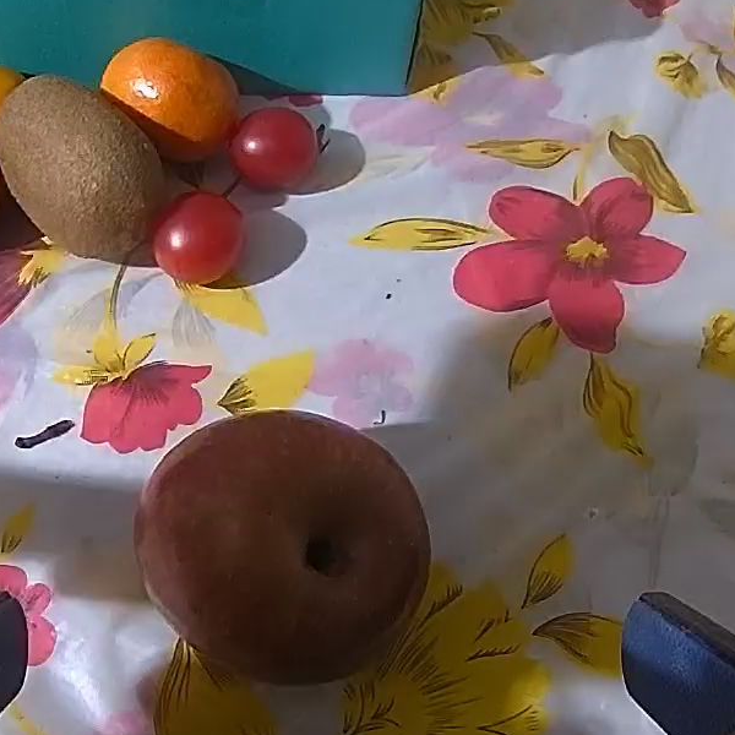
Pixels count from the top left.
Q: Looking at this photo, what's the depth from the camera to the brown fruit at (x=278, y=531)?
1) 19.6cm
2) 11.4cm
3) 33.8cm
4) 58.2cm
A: 1
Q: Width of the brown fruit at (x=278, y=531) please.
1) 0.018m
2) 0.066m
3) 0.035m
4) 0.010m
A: 2
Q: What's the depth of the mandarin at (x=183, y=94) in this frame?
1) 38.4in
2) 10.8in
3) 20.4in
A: 2
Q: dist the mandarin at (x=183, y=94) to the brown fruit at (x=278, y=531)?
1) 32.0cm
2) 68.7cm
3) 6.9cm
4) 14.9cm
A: 4
